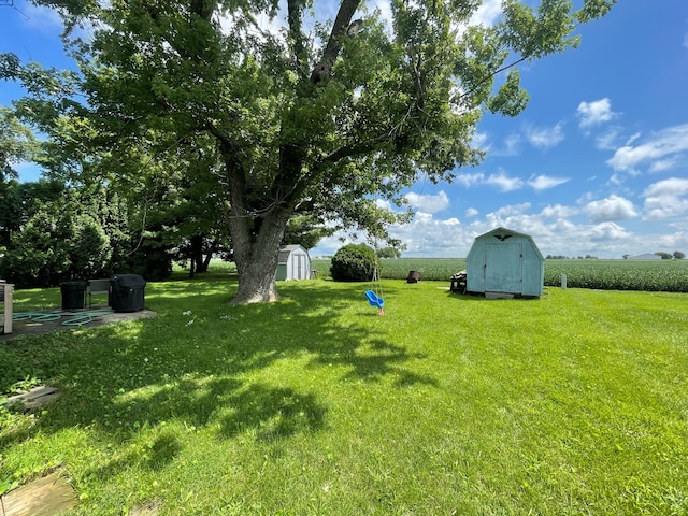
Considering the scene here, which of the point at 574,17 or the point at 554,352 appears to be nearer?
the point at 554,352

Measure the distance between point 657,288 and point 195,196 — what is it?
23.8 metres

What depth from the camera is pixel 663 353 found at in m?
4.89

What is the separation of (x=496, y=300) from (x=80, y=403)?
11263mm

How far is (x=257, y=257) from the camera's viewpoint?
9203 millimetres

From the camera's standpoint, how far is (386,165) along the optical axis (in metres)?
9.30

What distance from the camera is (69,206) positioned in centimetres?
1473

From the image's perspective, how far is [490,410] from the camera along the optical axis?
10.5ft

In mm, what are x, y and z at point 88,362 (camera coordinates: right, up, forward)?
(-3825, -1570, 4410)

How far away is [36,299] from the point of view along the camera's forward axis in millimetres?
10094

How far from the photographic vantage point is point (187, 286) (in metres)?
14.7

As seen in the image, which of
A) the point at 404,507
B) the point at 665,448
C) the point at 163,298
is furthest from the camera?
the point at 163,298

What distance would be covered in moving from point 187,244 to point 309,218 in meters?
9.84

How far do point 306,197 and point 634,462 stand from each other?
11.0m

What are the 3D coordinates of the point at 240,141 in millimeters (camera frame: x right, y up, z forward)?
(-2797, 3145, 7938)

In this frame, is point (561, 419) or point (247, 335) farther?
point (247, 335)

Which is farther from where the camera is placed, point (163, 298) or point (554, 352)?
point (163, 298)

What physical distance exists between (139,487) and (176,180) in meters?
13.1

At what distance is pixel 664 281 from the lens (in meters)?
16.2

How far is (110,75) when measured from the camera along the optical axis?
7234 mm

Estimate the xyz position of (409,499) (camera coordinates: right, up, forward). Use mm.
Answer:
(451, -1675, 2043)

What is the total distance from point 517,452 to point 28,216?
71.4ft

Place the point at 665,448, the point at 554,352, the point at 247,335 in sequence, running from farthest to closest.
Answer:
the point at 247,335, the point at 554,352, the point at 665,448
